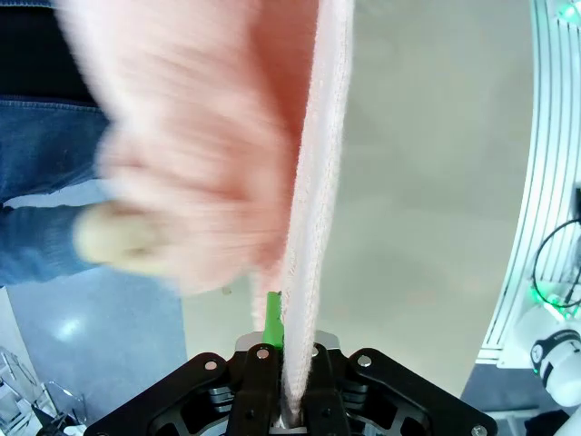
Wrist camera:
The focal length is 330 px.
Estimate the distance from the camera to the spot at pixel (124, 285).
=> 71.7 in
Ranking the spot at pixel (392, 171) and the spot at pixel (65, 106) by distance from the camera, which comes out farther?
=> the spot at pixel (392, 171)
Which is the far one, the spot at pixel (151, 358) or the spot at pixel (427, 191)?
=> the spot at pixel (151, 358)
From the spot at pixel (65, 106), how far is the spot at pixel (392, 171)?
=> 18.5 in
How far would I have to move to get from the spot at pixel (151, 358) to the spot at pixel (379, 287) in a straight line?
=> 76.1 in
